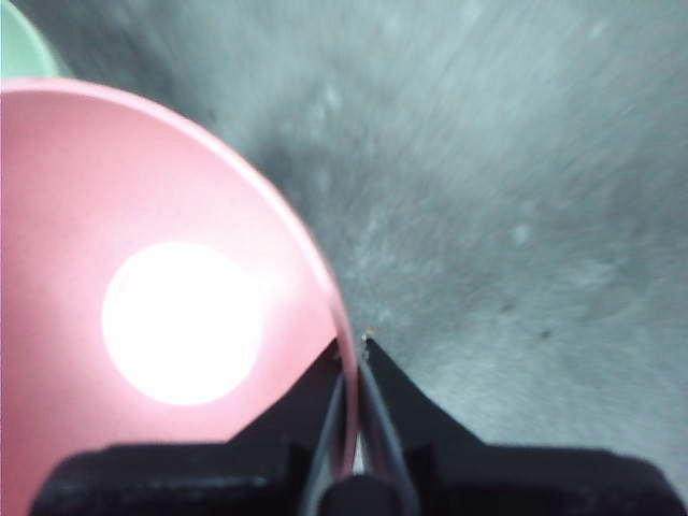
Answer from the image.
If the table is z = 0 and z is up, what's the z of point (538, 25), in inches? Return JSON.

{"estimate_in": 0.0}

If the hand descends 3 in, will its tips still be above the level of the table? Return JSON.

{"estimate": true}

